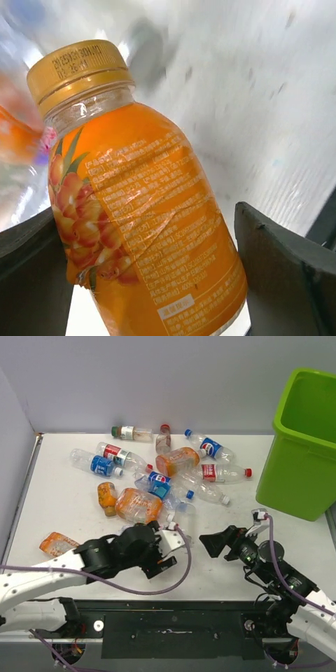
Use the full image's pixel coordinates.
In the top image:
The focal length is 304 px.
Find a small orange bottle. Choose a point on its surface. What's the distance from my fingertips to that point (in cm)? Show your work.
Where the fingertips would meet: at (159, 206), depth ≈ 14.9 cm
Small orange bottle: at (148, 224), depth ≈ 9.6 cm
Forward = object depth - fingertip depth = 9.6 - 14.9 = -5.3 cm
Right of the fingertips ≈ -0.2 cm
Down from the fingertips ≈ 0.0 cm
Distance = √(forward² + right² + down²) = √((-5.3)² + (-0.2)² + 0.0²) = 5.3 cm
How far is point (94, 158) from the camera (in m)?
0.10
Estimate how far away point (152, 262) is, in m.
0.10
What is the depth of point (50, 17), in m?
0.30
